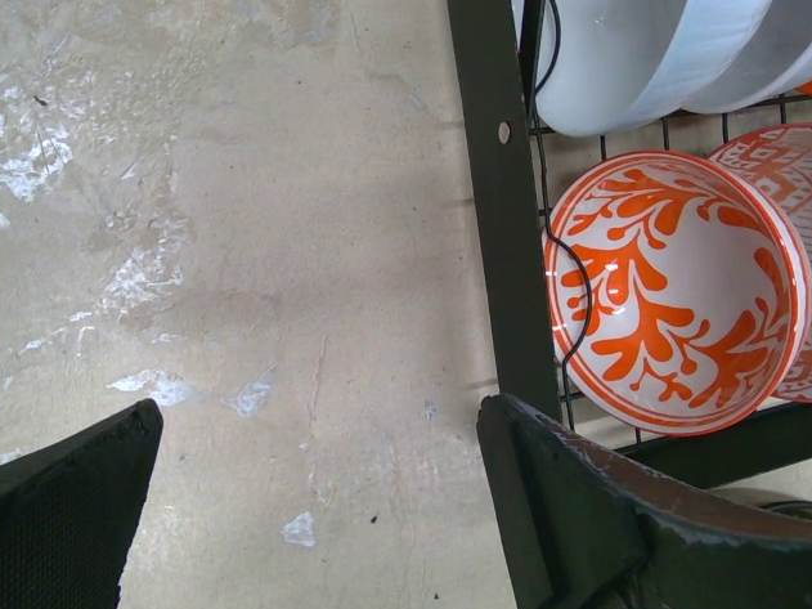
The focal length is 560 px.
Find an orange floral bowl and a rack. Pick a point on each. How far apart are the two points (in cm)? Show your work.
Orange floral bowl: pixel (689, 250), depth ≈ 24.5 cm
Rack: pixel (792, 431), depth ≈ 26.0 cm
Offset in the image plane ≈ 10.3 cm
Depth offset = 26.0 − 24.5 = 1.5 cm
Straight-line distance = √(offset in the image plane² + depth offset²) = √(10.3² + 1.5²) = 10.4 cm
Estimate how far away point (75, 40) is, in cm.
23.2
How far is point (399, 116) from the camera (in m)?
0.264
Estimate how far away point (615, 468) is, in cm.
9.5
